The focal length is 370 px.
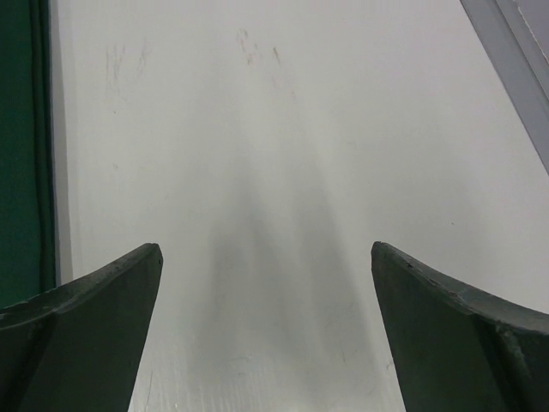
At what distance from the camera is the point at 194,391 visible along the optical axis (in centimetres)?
18.2

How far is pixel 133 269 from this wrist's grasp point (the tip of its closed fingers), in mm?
52

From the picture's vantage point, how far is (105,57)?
0.249 metres

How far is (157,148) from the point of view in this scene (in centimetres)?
22.7

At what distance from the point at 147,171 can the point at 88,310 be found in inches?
5.69

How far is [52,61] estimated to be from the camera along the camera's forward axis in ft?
0.806

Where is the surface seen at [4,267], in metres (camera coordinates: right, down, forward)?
(-0.141, 0.032, 0.189)

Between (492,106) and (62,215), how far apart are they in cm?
28.2

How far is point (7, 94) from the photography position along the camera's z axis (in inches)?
8.87

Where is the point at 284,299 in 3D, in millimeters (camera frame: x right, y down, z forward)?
(5, 51, 200)

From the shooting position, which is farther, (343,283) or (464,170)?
(464,170)

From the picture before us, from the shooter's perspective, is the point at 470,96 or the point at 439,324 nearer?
the point at 439,324

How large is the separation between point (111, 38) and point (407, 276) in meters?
0.251

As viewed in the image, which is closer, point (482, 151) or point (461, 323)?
point (461, 323)

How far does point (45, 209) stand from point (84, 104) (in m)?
0.075

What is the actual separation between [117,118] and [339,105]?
0.469 feet

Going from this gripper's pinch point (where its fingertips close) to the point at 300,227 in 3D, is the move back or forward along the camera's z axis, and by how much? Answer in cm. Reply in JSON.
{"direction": "forward", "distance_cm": 6.5}

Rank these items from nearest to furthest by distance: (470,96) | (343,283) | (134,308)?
(134,308), (343,283), (470,96)

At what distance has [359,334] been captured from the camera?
19.6 centimetres

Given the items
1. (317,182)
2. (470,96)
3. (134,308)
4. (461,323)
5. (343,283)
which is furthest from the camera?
(470,96)

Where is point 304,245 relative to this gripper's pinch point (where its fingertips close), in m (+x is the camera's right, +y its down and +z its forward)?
(0.021, 0.005, 0.062)

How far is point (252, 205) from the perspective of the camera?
0.218 meters

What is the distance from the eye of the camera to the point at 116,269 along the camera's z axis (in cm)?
10.9

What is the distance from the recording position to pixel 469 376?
0.256 feet

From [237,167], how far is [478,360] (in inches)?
6.81

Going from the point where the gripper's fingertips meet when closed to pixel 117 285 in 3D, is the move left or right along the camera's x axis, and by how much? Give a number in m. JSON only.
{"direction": "left", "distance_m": 0.041}

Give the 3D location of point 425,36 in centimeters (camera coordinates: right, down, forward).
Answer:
(11.0, -12.3, 27.0)
